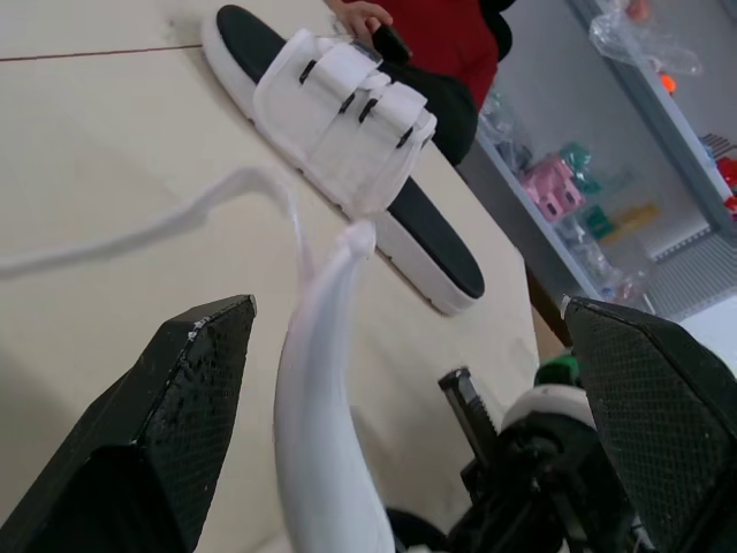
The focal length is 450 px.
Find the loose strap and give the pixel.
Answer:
(318,392)

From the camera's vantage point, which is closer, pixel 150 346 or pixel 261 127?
pixel 150 346

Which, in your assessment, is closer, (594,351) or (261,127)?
(594,351)

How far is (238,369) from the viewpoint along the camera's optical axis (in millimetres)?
89

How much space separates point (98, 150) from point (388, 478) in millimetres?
182

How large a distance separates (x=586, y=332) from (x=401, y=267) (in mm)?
235

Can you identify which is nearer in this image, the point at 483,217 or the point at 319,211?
the point at 319,211

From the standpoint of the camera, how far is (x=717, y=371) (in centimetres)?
6.4

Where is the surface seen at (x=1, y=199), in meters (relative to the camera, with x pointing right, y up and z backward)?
(-0.110, 0.023, -0.134)

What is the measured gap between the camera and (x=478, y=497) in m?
0.18

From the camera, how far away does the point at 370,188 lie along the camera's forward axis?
293 mm

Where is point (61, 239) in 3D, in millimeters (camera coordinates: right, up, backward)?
(-97, 12, -142)

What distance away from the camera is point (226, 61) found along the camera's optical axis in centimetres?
25.9

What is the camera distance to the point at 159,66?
0.23 meters

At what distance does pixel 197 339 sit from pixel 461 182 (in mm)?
619

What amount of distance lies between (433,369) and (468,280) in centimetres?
8.7

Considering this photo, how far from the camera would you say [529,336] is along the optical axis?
493 mm

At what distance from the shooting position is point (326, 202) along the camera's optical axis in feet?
0.98
